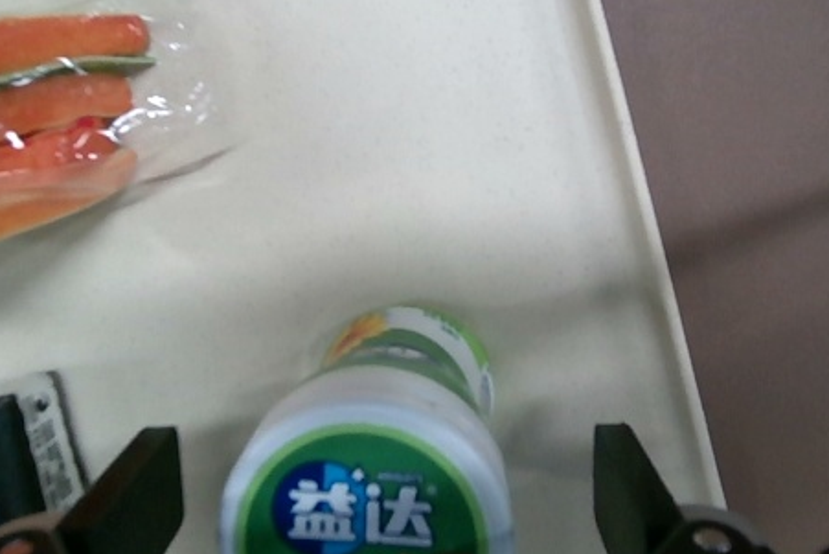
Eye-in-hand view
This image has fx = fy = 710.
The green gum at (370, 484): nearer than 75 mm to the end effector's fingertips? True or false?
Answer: True.
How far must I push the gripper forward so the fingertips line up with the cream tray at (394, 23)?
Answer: 6.0 cm.
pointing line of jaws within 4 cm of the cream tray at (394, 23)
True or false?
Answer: False.
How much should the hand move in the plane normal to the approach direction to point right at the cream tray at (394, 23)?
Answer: Left: 0.3 cm, up: 9.4 cm.
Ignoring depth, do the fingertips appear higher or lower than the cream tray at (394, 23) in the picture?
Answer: Lower.
